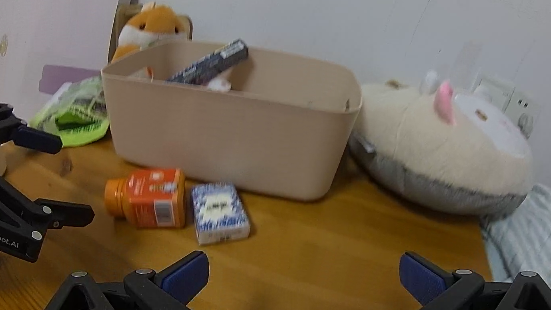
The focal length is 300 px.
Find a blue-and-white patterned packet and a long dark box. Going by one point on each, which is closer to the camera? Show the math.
Blue-and-white patterned packet: at (219, 213), depth ~ 26.4 cm
Long dark box: at (213, 65), depth ~ 37.4 cm
Compare the depths: 26.4 < 37.4
Closer: blue-and-white patterned packet
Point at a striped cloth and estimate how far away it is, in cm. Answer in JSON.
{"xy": [549, 245], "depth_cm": 33.1}
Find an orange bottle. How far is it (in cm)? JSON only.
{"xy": [149, 197], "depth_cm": 24.0}
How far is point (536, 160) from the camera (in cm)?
53.8
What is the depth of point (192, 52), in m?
0.413
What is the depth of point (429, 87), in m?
0.339
